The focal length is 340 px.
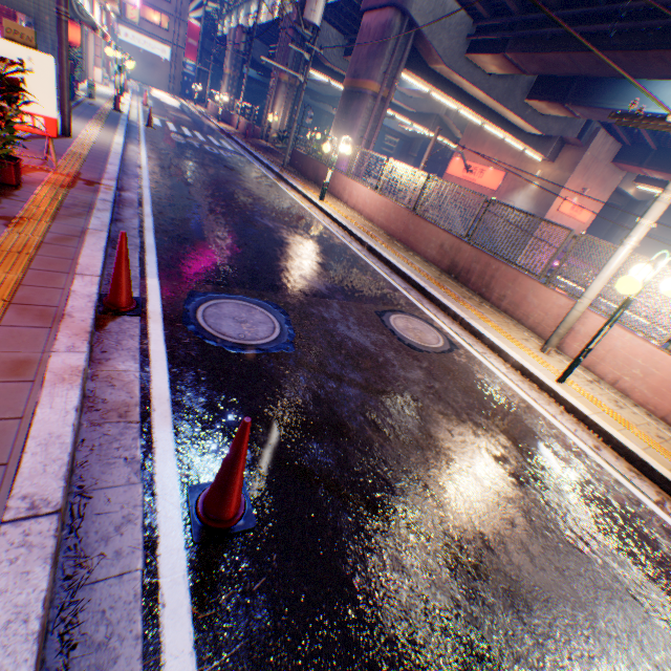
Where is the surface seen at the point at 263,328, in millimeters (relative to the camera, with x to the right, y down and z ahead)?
(-936, -89, 4371)

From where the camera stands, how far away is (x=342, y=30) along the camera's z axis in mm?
25047

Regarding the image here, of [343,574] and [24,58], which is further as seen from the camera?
[24,58]

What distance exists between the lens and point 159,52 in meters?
46.2

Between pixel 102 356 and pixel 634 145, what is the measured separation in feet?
113

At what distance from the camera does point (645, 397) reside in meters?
6.00

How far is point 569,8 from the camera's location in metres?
12.7

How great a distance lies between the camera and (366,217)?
13.3 m

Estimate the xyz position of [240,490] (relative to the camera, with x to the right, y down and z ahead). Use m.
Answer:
(-0.60, 0.98, 2.13)

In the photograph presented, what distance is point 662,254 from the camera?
3850 centimetres

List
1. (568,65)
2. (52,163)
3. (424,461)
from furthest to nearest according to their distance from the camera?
(568,65) → (52,163) → (424,461)

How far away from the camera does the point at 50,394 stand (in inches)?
91.0

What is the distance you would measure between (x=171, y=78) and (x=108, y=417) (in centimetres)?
6292

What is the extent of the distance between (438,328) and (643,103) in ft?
58.1

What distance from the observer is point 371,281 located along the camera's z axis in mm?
7633

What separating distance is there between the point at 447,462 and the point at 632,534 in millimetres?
2099

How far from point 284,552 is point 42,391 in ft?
6.48

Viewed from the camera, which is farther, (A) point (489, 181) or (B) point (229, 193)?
(A) point (489, 181)

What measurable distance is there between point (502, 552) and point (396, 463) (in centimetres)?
106

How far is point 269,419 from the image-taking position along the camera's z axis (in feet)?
10.2

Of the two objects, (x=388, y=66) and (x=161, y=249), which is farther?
(x=388, y=66)

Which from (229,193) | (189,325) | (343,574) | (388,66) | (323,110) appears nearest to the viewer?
(343,574)

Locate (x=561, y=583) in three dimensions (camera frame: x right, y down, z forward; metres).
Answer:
(1.82, 2.00, 2.70)
